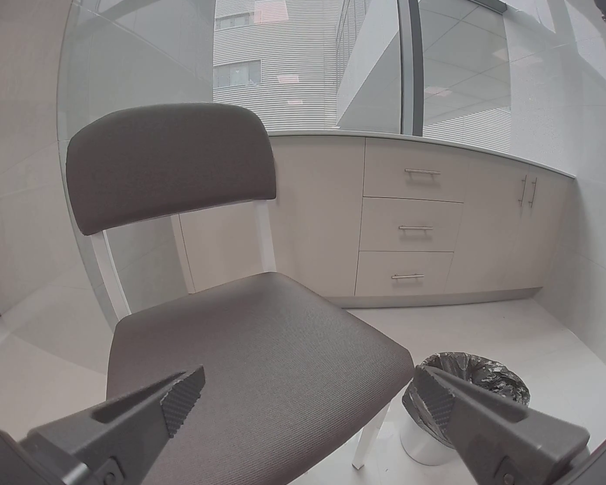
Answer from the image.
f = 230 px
Q1. Can you tell how far point 403,294 is from the camera?
A1. 98.2 centimeters

Q2. Which is closer to the camera if you compare point 481,263 and point 297,347?
A2. point 297,347

Q3. How far would I have to move to get from point 297,347 to point 485,327 in a straight line?
A3. 110.0 centimeters

